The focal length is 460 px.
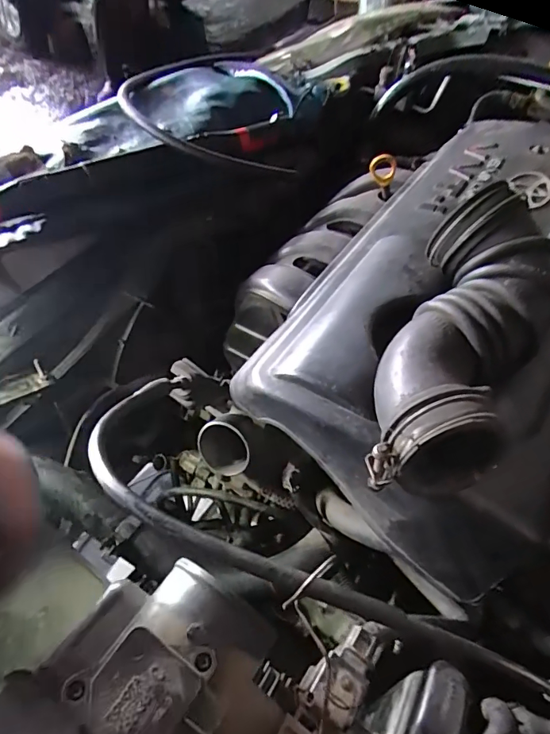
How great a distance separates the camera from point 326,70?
0.776 metres

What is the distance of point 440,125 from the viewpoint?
896 mm

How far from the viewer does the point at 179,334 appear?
0.735 metres

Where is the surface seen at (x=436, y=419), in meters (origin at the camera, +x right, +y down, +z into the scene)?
(0.091, 0.029, 0.254)

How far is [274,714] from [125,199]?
0.559m

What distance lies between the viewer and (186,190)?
0.617 m

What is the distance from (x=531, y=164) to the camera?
554 mm

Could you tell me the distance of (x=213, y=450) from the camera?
1.531 feet

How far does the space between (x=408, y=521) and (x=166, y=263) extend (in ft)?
1.404

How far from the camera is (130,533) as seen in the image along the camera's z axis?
1.432 ft

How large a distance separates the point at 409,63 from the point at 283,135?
241mm

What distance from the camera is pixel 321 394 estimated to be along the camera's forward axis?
35.8 cm

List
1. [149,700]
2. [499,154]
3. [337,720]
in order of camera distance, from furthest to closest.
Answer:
[499,154] → [337,720] → [149,700]

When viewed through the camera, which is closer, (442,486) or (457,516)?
(442,486)

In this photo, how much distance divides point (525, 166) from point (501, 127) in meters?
0.114

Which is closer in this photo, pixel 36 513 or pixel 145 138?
pixel 36 513

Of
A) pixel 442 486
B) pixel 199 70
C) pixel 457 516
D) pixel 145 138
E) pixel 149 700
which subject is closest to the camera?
pixel 149 700

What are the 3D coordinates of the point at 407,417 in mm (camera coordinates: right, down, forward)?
(77, 30, 264)

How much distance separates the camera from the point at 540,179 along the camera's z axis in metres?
0.524

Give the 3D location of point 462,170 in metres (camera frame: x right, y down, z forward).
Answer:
(0.235, -0.246, 0.570)

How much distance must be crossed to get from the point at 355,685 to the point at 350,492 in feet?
0.507

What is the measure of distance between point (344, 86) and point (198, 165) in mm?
307

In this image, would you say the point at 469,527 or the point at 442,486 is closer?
the point at 442,486
